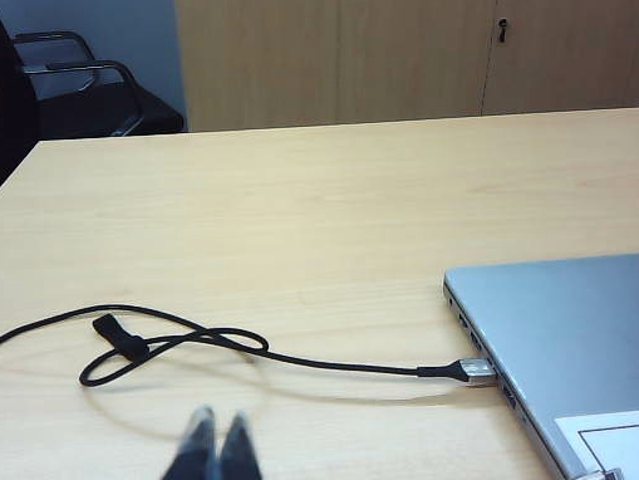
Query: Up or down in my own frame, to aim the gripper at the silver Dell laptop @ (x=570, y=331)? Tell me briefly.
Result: You'd move down.
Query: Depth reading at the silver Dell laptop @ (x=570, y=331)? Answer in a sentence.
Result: The camera is separated from the silver Dell laptop @ (x=570, y=331) by 327 mm.
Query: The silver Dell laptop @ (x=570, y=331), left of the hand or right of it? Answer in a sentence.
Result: To grasp the silver Dell laptop @ (x=570, y=331), the jaws have to slide right.
